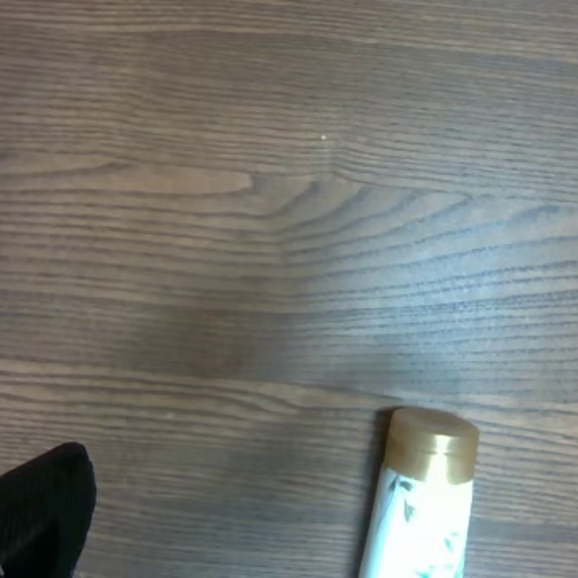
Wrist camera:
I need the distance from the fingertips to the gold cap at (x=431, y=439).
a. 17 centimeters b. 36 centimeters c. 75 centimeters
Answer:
a
